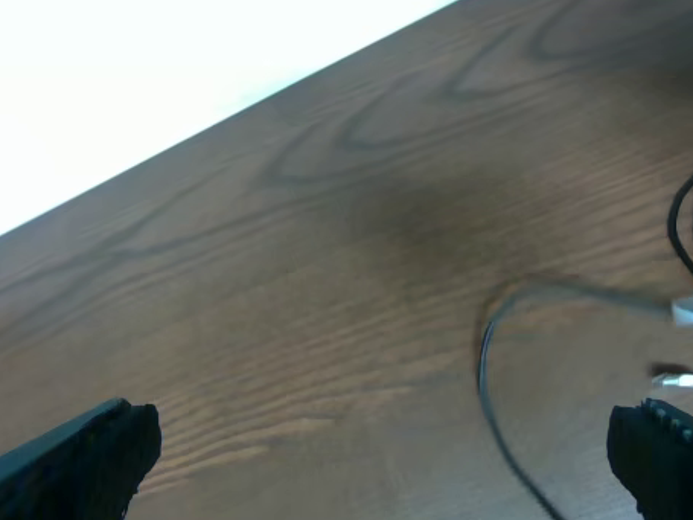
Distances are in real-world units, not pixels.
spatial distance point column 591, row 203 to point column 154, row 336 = 0.424 metres
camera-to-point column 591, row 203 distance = 0.395 metres
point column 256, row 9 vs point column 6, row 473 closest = point column 6, row 473
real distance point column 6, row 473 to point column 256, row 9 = 0.474 metres
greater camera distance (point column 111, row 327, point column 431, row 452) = point column 111, row 327
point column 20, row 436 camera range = 0.519 metres
